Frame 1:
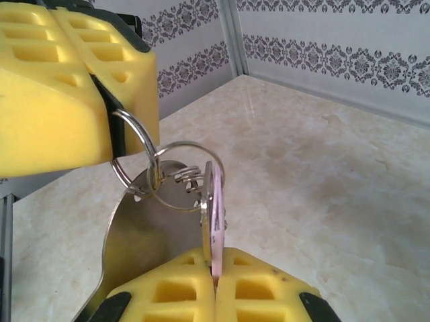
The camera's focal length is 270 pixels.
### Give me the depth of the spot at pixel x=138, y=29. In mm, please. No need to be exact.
143

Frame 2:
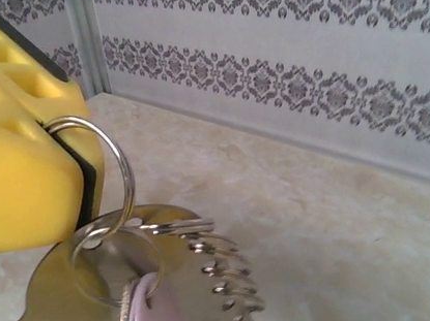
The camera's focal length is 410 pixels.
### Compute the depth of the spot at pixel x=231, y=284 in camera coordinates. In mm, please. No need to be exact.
95

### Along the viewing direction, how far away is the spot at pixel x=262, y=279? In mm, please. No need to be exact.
410

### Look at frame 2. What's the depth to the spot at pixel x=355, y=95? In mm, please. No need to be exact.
573

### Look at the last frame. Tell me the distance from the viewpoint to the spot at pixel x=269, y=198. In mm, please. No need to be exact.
521

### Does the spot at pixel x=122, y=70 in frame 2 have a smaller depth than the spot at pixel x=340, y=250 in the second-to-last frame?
no

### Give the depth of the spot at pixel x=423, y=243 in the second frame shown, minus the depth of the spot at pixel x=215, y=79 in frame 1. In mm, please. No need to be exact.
-393

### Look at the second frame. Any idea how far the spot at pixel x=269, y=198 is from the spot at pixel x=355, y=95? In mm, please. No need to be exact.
186

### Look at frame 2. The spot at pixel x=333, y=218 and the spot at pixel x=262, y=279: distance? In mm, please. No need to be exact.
127

